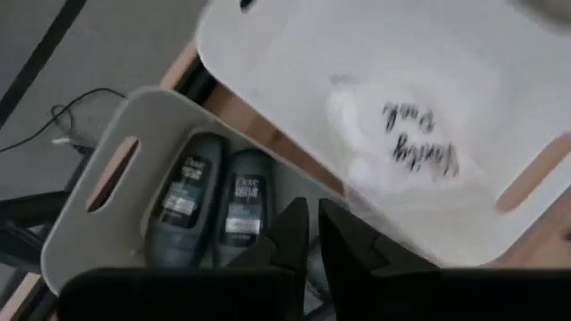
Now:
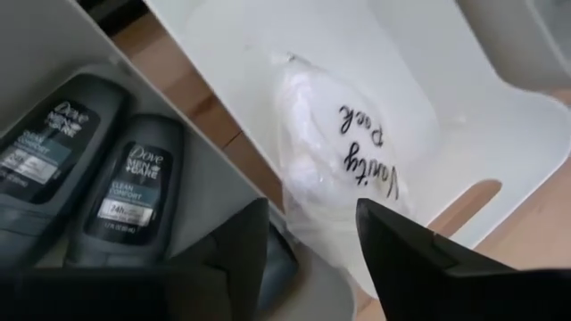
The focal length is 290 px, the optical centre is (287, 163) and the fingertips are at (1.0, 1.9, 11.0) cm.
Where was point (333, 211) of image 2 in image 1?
[392, 197]
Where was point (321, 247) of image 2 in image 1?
[386, 227]
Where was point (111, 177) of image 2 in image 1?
[228, 202]
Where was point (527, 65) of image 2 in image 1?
out of view
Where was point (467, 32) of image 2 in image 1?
out of view
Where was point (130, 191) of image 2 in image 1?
[242, 209]
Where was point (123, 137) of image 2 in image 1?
[229, 172]
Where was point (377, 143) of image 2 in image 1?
[427, 127]
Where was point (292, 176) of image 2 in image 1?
[350, 176]
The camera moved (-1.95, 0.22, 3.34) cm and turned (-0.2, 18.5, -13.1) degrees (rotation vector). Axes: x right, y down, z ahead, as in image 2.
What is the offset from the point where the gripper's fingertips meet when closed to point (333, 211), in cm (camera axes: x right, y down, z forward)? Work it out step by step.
Same point in image 1: (392, 197)
Lens distortion: small
With the camera's turn undone = (392, 197) rotated by (0.2, -18.5, 13.1) degrees = (285, 205)
Shift in x = 285 − 333 = -48 px
Pixels from centre = 285 − 287 = -2 px
Depth = (focal length × move right − pixels from centre × move ahead) ÷ shift = (290 × (-1.95) − (-2) × 3.34) ÷ (-48) = (-565.5 − (-6.68)) ÷ (-48) = -558.82 ÷ (-48) = 11.6 cm
Right of the camera = (x − centre x) × depth ÷ focal length = (333 − 287) × 11.6 ÷ 290 = 1.8 cm
Down from the camera = (y − centre y) × depth ÷ focal length = (211 − 163) × 11.6 ÷ 290 = 1.9 cm
From the fingertips = (right, down, depth) − fingertips = (1.8, 1.9, 11.6) − (1.0, 1.9, 11.0) = (0.8, 0.0, 0.6) cm
Would closing now pinch that exact spot? maybe
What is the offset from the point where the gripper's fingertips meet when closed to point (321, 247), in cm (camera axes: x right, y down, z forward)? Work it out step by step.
Same point in image 1: (386, 227)
Lens distortion: small
With the camera's turn undone = (386, 227) rotated by (0.2, -18.5, 13.1) degrees = (274, 232)
Shift in x = 274 − 321 = -47 px
Pixels from centre = 274 − 287 = -13 px
Depth = (focal length × move right − pixels from centre × move ahead) ÷ shift = (290 × (-1.95) − (-13) × 3.34) ÷ (-47) = (-565.5 − (-43.42)) ÷ (-47) = -522.08 ÷ (-47) = 11.1 cm
Right of the camera = (x − centre x) × depth ÷ focal length = (321 − 287) × 11.1 ÷ 290 = 1.3 cm
Down from the camera = (y − centre y) × depth ÷ focal length = (247 − 163) × 11.1 ÷ 290 = 3.2 cm
From the fingertips = (right, down, depth) − fingertips = (1.3, 3.2, 11.1) − (1.0, 1.9, 11.0) = (0.3, 1.3, 0.1) cm
Would closing now pinch that exact spot? maybe
